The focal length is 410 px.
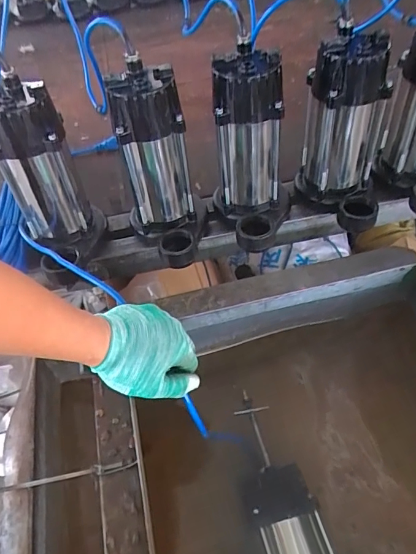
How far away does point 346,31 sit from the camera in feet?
1.73

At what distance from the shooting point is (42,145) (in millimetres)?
503

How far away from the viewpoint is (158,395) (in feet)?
1.44

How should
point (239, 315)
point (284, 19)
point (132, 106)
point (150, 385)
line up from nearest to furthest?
point (150, 385) → point (132, 106) → point (239, 315) → point (284, 19)

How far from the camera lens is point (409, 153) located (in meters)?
0.63

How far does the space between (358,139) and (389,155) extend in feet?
0.34

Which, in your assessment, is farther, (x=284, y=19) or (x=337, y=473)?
(x=284, y=19)

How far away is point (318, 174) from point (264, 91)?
0.18 metres

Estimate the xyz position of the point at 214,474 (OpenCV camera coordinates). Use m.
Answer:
(0.009, 0.277, 0.579)

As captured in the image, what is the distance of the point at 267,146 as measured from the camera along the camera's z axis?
1.847 ft

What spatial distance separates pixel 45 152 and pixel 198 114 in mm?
468

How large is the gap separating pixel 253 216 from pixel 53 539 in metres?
0.49

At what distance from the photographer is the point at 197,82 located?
3.052 feet

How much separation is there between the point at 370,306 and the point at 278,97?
13.27 inches

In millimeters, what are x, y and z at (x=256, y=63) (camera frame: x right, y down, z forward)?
(57, -255, 492)

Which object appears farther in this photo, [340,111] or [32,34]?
[32,34]

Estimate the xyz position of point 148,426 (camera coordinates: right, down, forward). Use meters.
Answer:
(-0.088, 0.222, 0.610)

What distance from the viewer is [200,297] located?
0.57 m

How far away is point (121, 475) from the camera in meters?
0.43

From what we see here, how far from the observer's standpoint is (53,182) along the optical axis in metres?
0.57

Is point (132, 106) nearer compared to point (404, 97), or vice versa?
point (132, 106)

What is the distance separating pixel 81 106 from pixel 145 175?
43.2cm

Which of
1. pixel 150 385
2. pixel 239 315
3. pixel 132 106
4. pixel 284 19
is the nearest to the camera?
pixel 150 385
